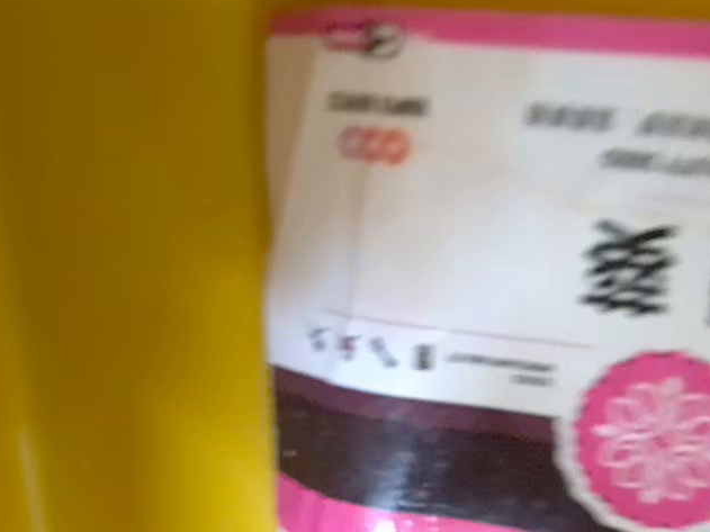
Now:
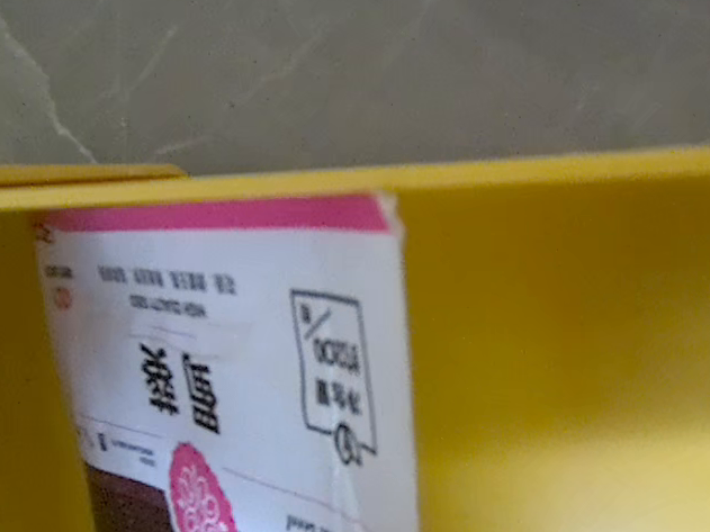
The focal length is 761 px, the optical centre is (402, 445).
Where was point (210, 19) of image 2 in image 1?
out of view
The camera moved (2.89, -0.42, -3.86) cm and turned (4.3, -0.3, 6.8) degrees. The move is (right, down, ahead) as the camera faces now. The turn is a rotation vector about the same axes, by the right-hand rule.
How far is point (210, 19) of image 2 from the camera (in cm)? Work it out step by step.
Same point in image 1: out of view, so can't triangulate
Estimated depth ≈ 12.9 cm
